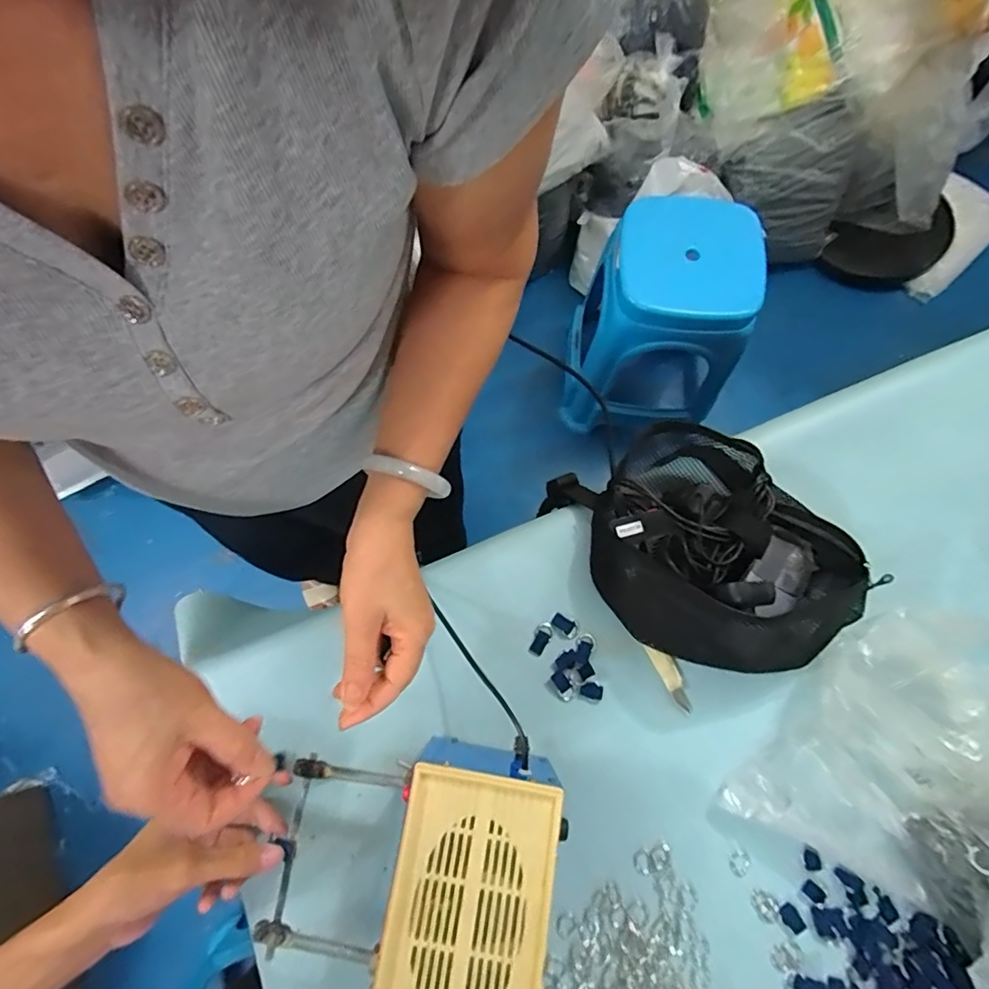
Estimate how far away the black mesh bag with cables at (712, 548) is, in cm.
51.4
